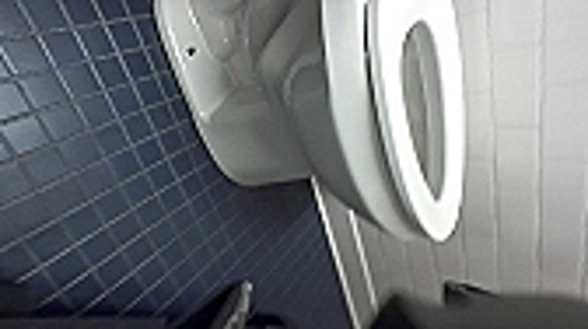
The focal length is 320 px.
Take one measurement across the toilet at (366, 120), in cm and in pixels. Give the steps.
Actual span ~ 53.6 cm
Edge pixels: (194, 120), (463, 120)
Span in the image = 463 - 194 = 269 px
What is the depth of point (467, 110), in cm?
67.6
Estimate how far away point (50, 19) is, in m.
0.487
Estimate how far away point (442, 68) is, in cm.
53.7
